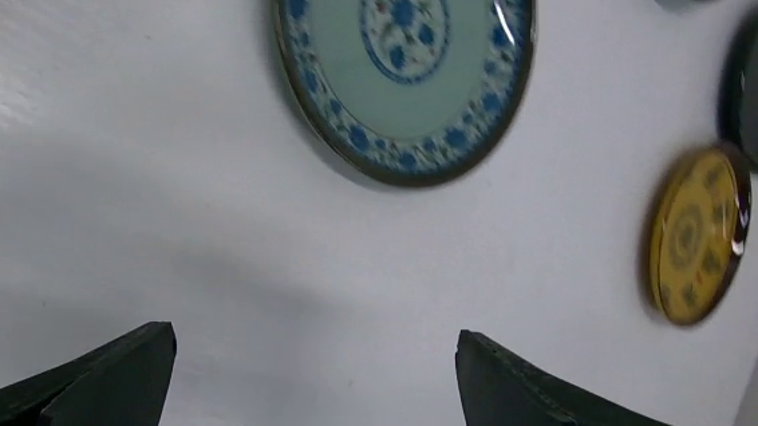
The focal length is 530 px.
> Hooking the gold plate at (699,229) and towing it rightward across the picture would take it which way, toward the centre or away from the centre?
away from the centre
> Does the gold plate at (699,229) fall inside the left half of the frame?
no
